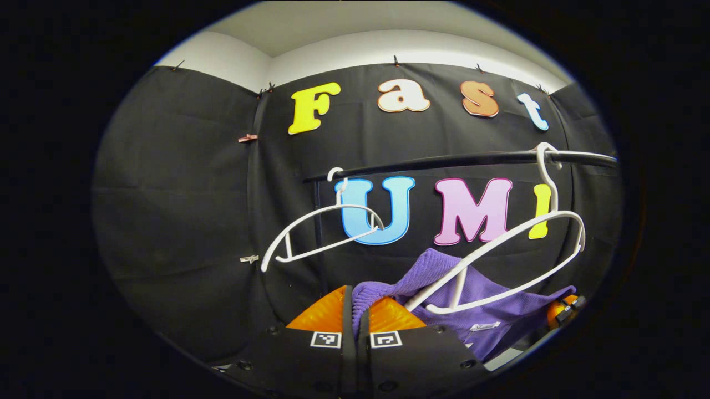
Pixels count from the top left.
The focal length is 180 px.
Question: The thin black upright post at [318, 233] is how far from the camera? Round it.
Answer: Along the camera's viewing axis, the thin black upright post at [318, 233] is 47 cm out.

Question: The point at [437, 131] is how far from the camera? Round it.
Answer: Along the camera's viewing axis, the point at [437, 131] is 60 cm out.

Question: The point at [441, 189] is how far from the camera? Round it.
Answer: Along the camera's viewing axis, the point at [441, 189] is 61 cm out.

